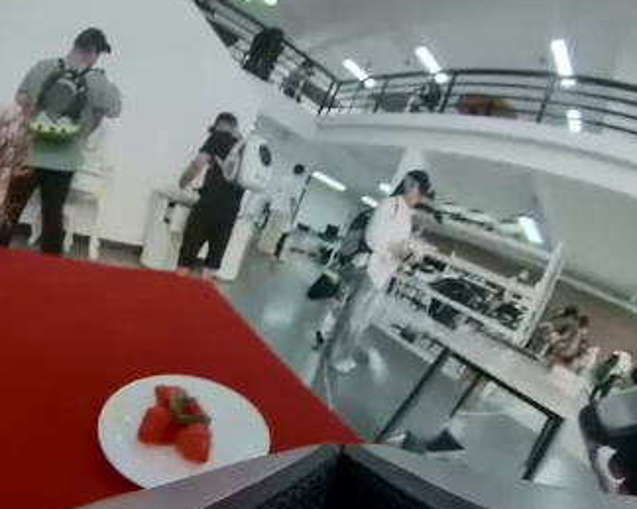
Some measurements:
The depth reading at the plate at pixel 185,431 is 20 centimetres.
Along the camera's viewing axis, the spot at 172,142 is 280 centimetres out.
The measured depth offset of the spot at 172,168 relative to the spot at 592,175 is 79 centimetres.
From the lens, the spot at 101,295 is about 41 centimetres away.
